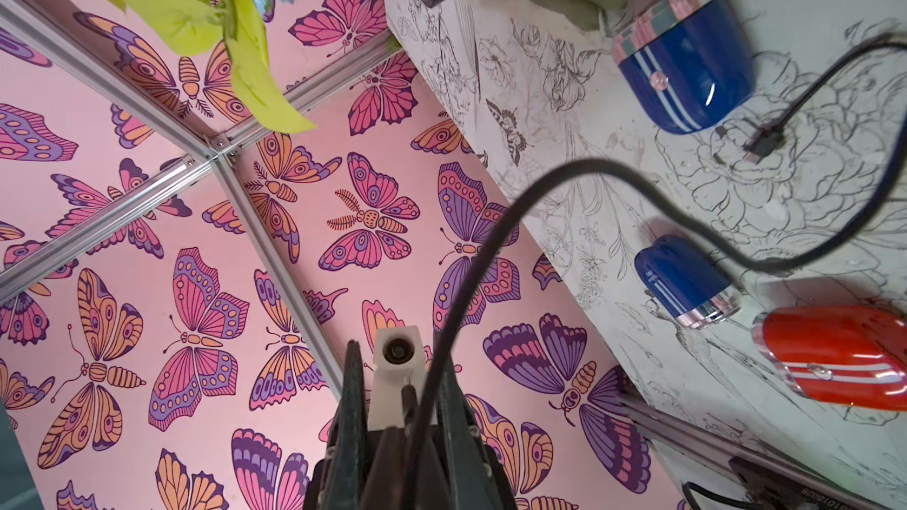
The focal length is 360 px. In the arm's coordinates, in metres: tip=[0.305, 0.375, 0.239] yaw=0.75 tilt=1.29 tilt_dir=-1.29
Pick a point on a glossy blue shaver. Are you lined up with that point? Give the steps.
Glossy blue shaver: at (692, 74)
Where the gripper would land if lowered vertically: right of the image
Gap right in the image ≈ -0.037 m
Gap up in the image ≈ -0.082 m
Image right, in the arm's axes = (cos(yaw), sin(yaw)) = (cos(0.75), sin(0.75)) = (0.732, 0.682)
Image up, in the arm's axes = (-sin(yaw), cos(yaw)) = (-0.682, 0.732)
Move = gap right × image right + gap up × image up = -0.037 × (0.732, 0.682) + (-0.082) × (-0.682, 0.732) = (0.029, -0.085) m
New position = tip + move = (0.305, 0.375) + (0.029, -0.085) = (0.334, 0.290) m
Length of the move = √(0.029² + (-0.085)²) = 0.090 m
Lined up (within 0.02 m)? 0.090 ≥ 0.02, so no
